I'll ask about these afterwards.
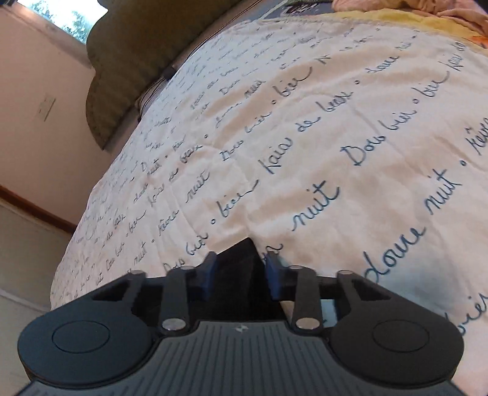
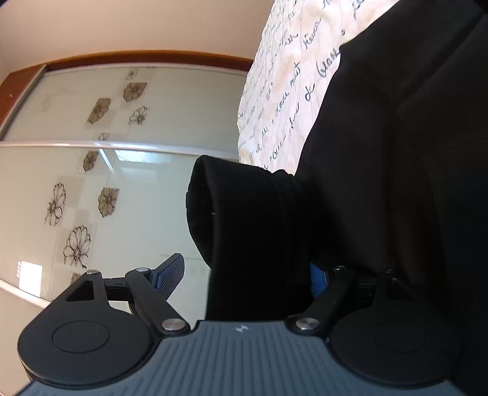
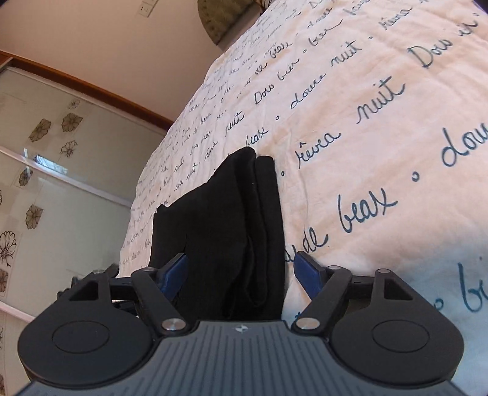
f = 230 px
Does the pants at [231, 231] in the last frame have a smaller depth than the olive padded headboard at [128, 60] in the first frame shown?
Yep.
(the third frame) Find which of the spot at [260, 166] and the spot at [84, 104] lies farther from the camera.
The spot at [84, 104].
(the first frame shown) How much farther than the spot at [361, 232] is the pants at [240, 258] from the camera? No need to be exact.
Roughly 0.03 m.
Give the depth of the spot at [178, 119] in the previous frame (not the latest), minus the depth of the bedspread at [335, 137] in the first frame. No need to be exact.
0.89 m.
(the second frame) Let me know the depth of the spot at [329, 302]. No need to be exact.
Roughly 0.07 m.
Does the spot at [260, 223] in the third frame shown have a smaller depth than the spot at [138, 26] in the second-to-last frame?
Yep.
